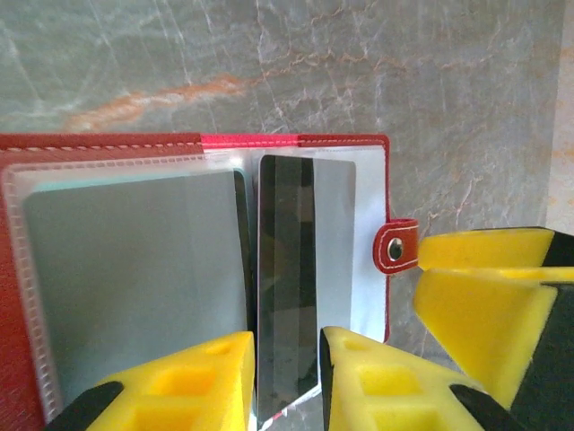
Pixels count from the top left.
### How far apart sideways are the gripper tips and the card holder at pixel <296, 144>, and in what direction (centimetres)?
Right by 0.3cm.

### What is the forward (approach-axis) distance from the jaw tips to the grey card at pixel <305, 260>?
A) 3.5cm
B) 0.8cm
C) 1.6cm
A)

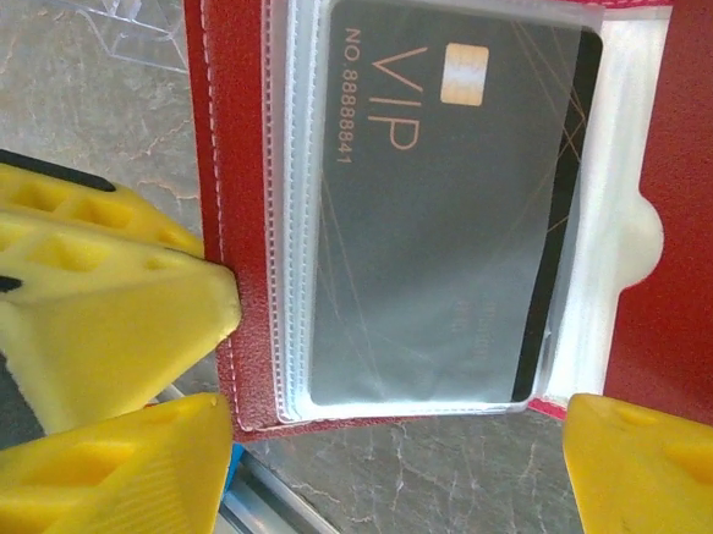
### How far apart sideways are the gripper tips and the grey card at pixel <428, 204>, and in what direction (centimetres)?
Right by 0.6cm.

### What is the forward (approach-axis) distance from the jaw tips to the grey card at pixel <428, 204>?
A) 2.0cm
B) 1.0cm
A)

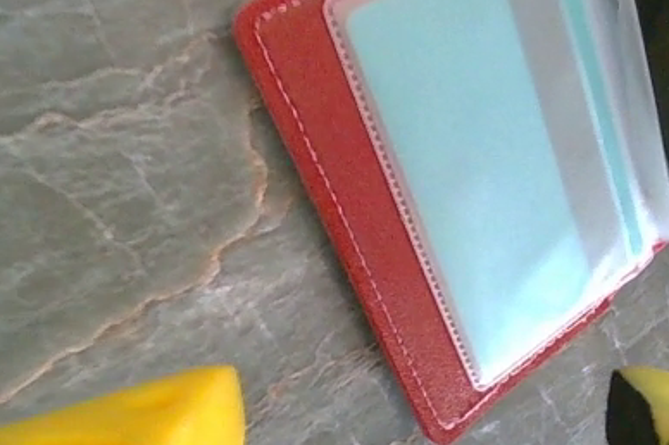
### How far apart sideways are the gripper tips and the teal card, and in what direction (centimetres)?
Right by 0.7cm.

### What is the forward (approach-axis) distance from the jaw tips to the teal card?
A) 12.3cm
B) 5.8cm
B)

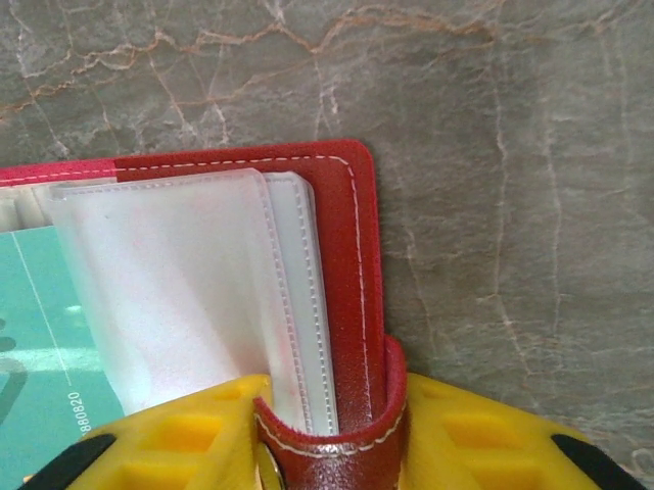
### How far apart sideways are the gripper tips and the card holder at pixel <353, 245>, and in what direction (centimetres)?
Right by 0.4cm.

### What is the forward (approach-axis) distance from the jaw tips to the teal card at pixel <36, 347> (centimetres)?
0.9cm.

